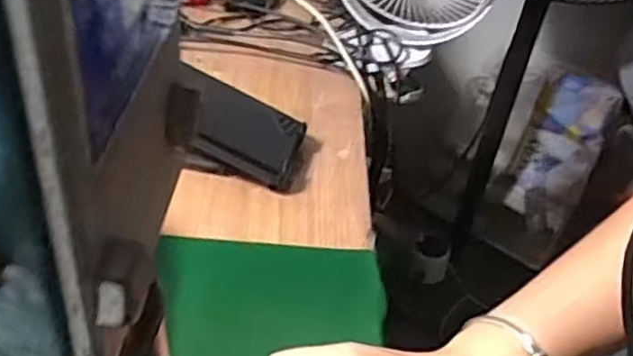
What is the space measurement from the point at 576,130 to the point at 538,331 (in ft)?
3.664

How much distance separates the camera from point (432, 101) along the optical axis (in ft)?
4.911

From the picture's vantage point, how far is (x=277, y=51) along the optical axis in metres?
0.660

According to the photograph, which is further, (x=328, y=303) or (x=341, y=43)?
(x=341, y=43)

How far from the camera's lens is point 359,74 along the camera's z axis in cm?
63.3

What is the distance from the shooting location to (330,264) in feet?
1.487

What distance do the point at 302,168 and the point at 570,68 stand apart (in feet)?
3.557

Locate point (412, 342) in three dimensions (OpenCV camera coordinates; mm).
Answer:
(188, 321, 1333)

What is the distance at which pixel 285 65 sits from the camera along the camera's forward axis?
0.655 meters

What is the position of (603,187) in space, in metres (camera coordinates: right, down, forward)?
(0.723, 0.024, 1.725)

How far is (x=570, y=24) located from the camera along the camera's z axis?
1318 millimetres

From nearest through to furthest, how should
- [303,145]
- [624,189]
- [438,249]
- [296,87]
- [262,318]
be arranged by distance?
[262,318], [303,145], [296,87], [438,249], [624,189]

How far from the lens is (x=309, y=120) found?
58.1 cm

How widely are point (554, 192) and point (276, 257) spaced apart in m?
1.118

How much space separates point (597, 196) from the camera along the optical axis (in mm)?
1752

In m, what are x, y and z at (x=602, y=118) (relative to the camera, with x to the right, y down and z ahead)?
(0.568, -0.119, 1.354)

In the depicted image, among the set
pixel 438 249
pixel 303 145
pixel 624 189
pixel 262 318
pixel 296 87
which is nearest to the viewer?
pixel 262 318

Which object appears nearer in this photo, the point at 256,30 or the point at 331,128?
the point at 331,128

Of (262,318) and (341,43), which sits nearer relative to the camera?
(262,318)

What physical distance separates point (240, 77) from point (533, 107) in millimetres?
948

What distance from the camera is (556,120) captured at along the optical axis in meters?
1.381

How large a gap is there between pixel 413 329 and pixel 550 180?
1.412 ft

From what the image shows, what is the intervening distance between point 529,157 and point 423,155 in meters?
0.227
